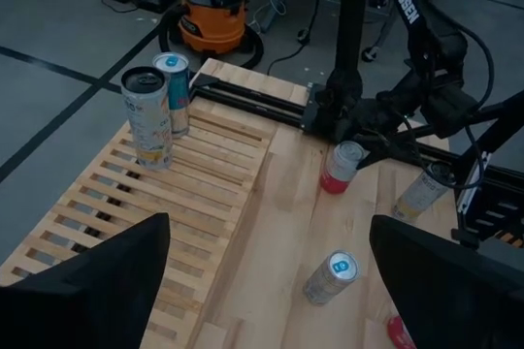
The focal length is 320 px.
In image terms, is the Spindrift can @ (170,62) left of the end effector? -> Yes
How far ahead along the tool axis is the Spindrift can @ (170,62) from the TCP? I need it in centimeters. -> It's 40.0 cm.
